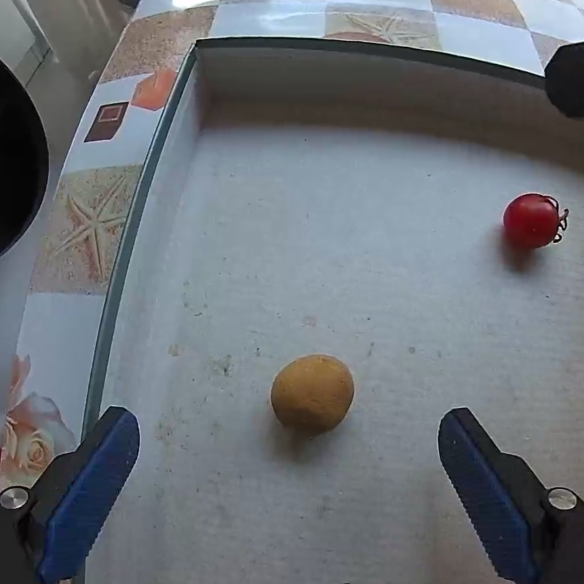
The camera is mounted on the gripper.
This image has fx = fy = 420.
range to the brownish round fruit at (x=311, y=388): 12 cm
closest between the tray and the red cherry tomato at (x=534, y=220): the red cherry tomato
